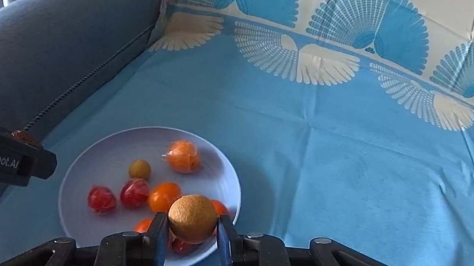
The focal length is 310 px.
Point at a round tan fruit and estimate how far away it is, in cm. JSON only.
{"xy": [192, 217], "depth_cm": 13.0}
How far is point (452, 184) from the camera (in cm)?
34.8
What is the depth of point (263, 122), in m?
0.45
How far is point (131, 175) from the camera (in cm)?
35.1
